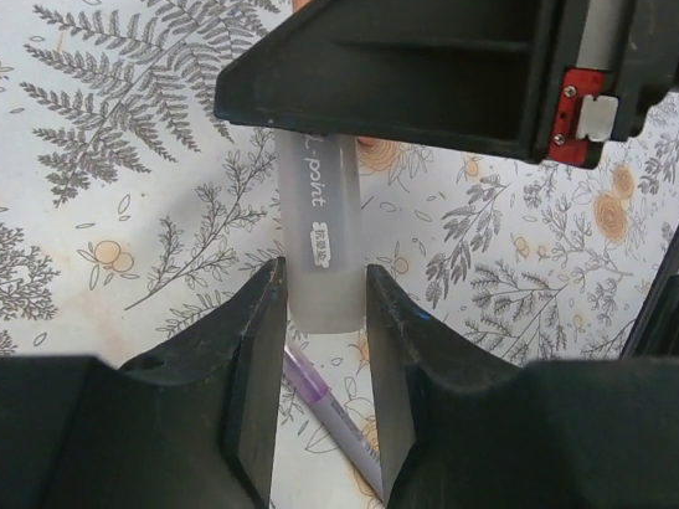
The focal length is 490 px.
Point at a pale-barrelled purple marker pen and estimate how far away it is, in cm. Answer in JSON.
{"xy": [303, 375], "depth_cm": 22.2}
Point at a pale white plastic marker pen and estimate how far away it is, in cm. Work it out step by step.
Location: (317, 164)
Opposite edges: (283, 233), (360, 227)
Size in the image = √((360 − 283)² + (233 − 227)²) = 77 px
Physical size ≈ 2.3 cm
Depth = focal length × physical size / size in the image = 490 × 2.3 / 77 = 14.6 cm
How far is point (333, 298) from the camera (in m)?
0.14
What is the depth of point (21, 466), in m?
0.03
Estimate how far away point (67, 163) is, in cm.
20.3
